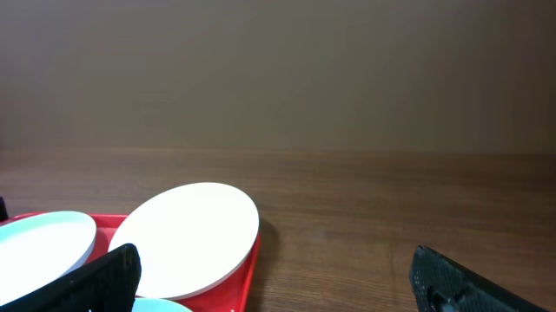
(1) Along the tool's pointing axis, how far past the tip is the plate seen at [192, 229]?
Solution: 0.236 metres.
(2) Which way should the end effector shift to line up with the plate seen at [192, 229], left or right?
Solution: Left.
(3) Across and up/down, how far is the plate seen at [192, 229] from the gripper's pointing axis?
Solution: Left: 0.115 metres, then down: 0.182 metres.
